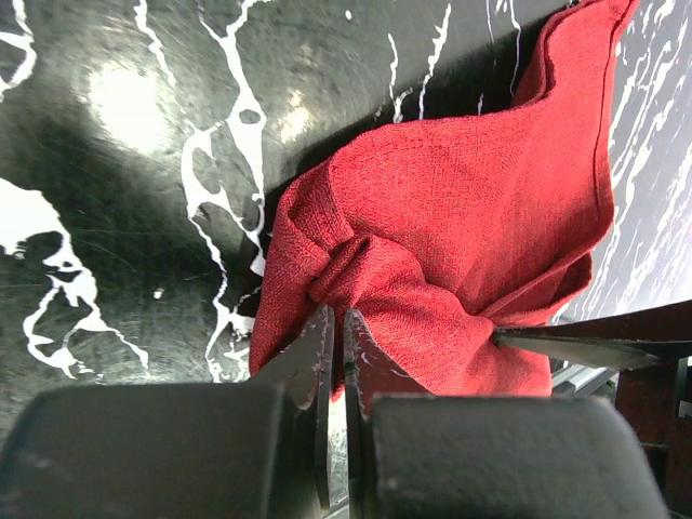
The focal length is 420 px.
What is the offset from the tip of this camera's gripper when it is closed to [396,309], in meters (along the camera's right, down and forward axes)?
(0.020, -0.002, 0.008)

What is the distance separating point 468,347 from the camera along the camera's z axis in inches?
7.16

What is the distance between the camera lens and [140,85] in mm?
99

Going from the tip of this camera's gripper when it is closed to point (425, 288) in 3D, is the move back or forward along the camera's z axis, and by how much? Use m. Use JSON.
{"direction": "forward", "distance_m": 0.019}

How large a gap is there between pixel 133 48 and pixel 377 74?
0.248 feet

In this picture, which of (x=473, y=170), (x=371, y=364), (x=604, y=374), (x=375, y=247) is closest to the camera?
(x=371, y=364)

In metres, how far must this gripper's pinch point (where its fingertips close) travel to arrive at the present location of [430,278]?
0.058

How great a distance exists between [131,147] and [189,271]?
1.53 inches

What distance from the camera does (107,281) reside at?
0.367ft

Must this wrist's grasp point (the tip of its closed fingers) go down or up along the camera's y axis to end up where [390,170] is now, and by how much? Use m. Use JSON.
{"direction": "up", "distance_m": 0.053}

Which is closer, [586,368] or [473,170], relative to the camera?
[473,170]

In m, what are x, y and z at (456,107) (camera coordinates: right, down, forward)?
(0.044, -0.063, 0.170)

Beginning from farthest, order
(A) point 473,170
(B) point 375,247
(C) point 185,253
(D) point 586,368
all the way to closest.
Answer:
(D) point 586,368, (A) point 473,170, (B) point 375,247, (C) point 185,253

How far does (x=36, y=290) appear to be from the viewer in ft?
0.335

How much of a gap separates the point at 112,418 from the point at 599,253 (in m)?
0.384

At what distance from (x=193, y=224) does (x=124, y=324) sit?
35 millimetres

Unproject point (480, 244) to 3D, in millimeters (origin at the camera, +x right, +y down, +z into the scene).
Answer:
(67, -9, 212)

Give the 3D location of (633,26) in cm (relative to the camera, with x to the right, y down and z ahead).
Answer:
(16.0, -13.3, 23.4)

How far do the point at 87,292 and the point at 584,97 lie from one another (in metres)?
0.244

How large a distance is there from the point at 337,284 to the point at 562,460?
11.2cm

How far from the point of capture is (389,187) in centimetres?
15.7

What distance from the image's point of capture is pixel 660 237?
0.441 m

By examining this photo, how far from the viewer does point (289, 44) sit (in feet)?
0.387

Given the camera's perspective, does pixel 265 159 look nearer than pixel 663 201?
Yes

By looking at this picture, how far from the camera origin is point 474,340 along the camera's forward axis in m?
0.188

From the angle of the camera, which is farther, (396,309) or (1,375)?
(396,309)

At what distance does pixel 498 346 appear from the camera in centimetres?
23.4
